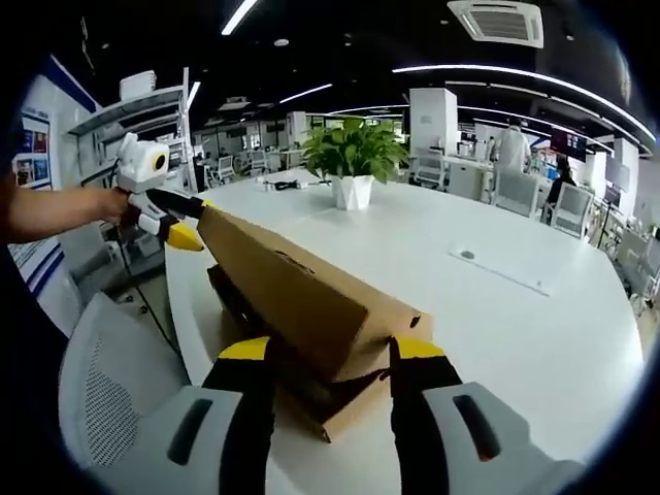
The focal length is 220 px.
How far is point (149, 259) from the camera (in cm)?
179.4
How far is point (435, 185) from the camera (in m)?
2.960
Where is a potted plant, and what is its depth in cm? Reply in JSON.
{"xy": [358, 154], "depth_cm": 67.3}
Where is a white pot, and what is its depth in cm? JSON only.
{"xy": [352, 191], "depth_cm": 74.3}
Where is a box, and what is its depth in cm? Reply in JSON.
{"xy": [335, 322], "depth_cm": 9.8}
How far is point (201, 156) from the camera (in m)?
5.567
